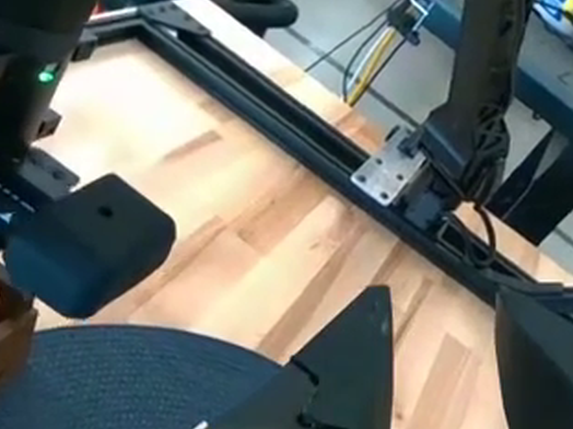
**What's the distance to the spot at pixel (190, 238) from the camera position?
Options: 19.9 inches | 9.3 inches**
19.9 inches

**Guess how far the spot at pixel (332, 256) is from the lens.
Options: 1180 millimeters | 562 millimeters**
562 millimeters

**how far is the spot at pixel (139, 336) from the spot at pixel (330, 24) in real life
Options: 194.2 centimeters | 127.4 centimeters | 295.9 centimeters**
295.9 centimeters

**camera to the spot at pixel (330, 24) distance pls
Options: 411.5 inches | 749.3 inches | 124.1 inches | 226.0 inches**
124.1 inches

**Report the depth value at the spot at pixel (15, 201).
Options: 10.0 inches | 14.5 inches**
10.0 inches

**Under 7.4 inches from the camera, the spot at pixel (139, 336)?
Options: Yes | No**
No

